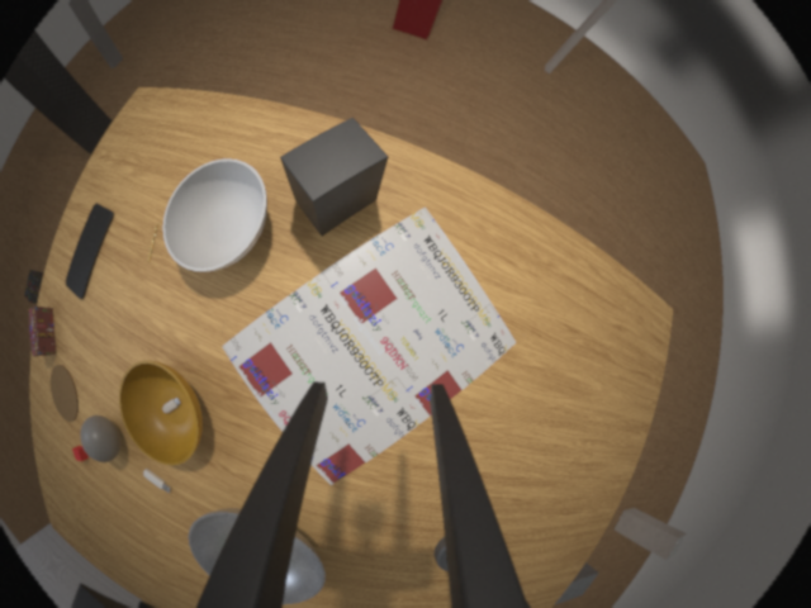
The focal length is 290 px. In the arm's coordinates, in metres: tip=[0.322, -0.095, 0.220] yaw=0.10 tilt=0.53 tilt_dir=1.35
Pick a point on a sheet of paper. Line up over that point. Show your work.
Sheet of paper: at (373, 342)
Going straight down, the gripper lands at: (360, 355)
Error right in the picture ≈ 0.014 m
Error up in the picture ≈ 0.014 m
Picture right, in the arm's axes = (cos(yaw), sin(yaw)) = (cos(0.10), sin(0.10)) = (0.995, 0.100)
Picture up, in the arm's axes = (-sin(yaw), cos(yaw)) = (-0.100, 0.995)
Move = error right × picture right + error up × picture up = 0.014 × (0.995, 0.100) + 0.014 × (-0.100, 0.995) = (0.013, 0.015) m
Goal = tip + move = (0.322, -0.095) + (0.013, 0.015) = (0.335, -0.080) m
Distance to move = √(0.013² + 0.015²) = 0.01985 m
Lined up already (within 0.02 m)? 0.01985 < 0.02, so yes
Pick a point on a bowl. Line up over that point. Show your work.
Bowl: at (216, 215)
Going straight down, the gripper lands at: (360, 355)
Error right in the picture ≈ -0.185 m
Error up in the picture ≈ 0.161 m
Picture right, in the arm's axes = (cos(yaw), sin(yaw)) = (cos(0.10), sin(0.10)) = (0.995, 0.100)
Picture up, in the arm's axes = (-sin(yaw), cos(yaw)) = (-0.100, 0.995)
Move = error right × picture right + error up × picture up = -0.185 × (0.995, 0.100) + 0.161 × (-0.100, 0.995) = (-0.200, 0.142) m
Goal = tip + move = (0.322, -0.095) + (-0.200, 0.142) = (0.122, 0.047) m
Distance to move = √((-0.200)² + 0.142²) = 0.245 m
Lined up already (within 0.02 m)? 0.245 ≥ 0.02, so no
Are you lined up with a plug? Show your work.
Plug: at (171, 405)
Going straight down, the gripper lands at: (360, 355)
Error right in the picture ≈ -0.238 m
Error up in the picture ≈ -0.072 m
Picture right, in the arm's axes = (cos(yaw), sin(yaw)) = (cos(0.10), sin(0.10)) = (0.995, 0.100)
Picture up, in the arm's axes = (-sin(yaw), cos(yaw)) = (-0.100, 0.995)
Move = error right × picture right + error up × picture up = -0.238 × (0.995, 0.100) + (-0.072) × (-0.100, 0.995) = (-0.230, -0.095) m
Goal = tip + move = (0.322, -0.095) + (-0.230, -0.095) = (0.092, -0.190) m
Distance to move = √((-0.230)² + (-0.095)²) = 0.249 m
Lined up (within 0.02 m)? 0.249 ≥ 0.02, so no
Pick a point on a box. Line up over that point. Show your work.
Box: at (335, 174)
Going straight down, the gripper lands at: (360, 355)
Error right in the picture ≈ -0.031 m
Error up in the picture ≈ 0.161 m
Picture right, in the arm's axes = (cos(yaw), sin(yaw)) = (cos(0.10), sin(0.10)) = (0.995, 0.100)
Picture up, in the arm's axes = (-sin(yaw), cos(yaw)) = (-0.100, 0.995)
Move = error right × picture right + error up × picture up = -0.031 × (0.995, 0.100) + 0.161 × (-0.100, 0.995) = (-0.047, 0.157) m
Goal = tip + move = (0.322, -0.095) + (-0.047, 0.157) = (0.275, 0.062) m
Distance to move = √((-0.047)² + 0.157²) = 0.164 m
Lined up already (within 0.02 m)? 0.164 ≥ 0.02, so no
